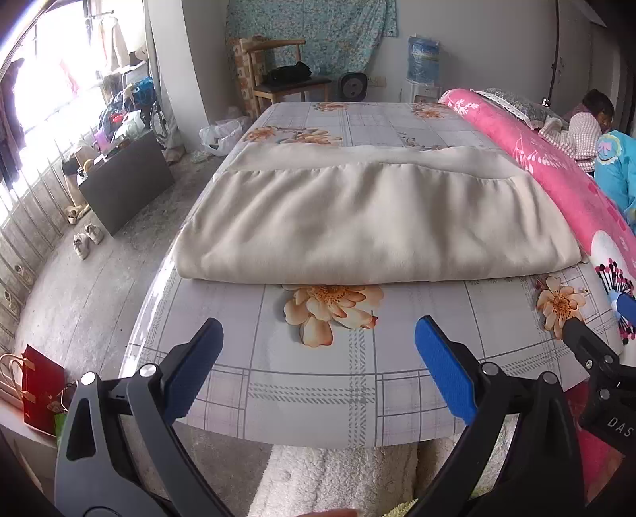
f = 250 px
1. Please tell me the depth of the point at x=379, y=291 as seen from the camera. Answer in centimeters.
21.9
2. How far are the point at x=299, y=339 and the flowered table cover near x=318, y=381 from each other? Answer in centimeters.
4.0
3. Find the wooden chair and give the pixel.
x=284, y=87
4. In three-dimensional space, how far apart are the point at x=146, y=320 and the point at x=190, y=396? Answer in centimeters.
19.7
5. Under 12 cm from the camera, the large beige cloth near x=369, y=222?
No
